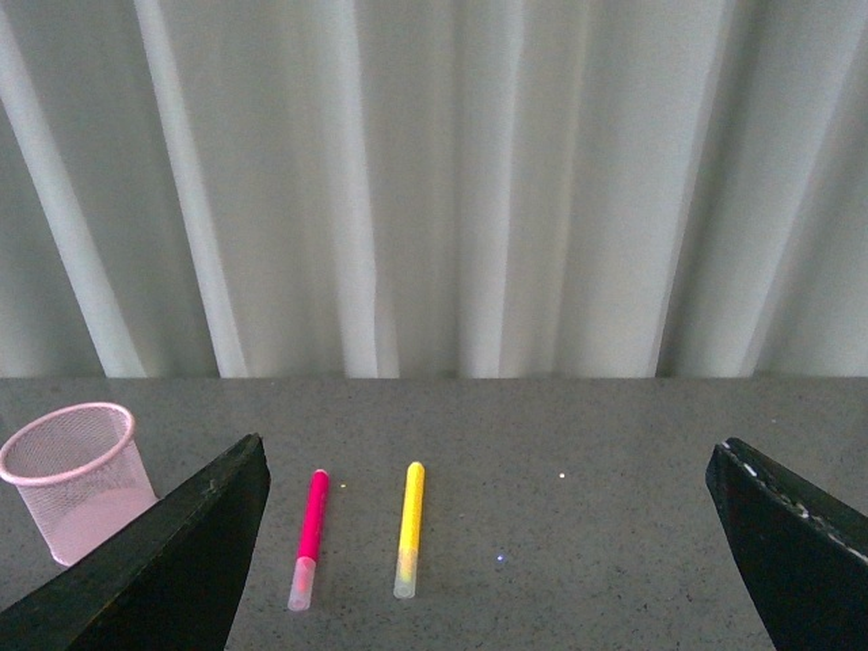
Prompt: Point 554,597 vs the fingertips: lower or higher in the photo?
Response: lower

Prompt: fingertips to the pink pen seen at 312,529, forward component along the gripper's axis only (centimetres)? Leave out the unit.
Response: 21.7

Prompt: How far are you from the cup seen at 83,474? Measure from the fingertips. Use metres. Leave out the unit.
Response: 0.373

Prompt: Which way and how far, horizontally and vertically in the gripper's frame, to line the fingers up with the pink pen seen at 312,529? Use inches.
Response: 4.2 to the left, 11.1 down

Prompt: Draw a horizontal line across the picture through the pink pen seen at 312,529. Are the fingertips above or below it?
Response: above

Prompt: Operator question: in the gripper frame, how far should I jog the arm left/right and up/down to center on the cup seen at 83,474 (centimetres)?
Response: 25.0 to the left, 19.9 down

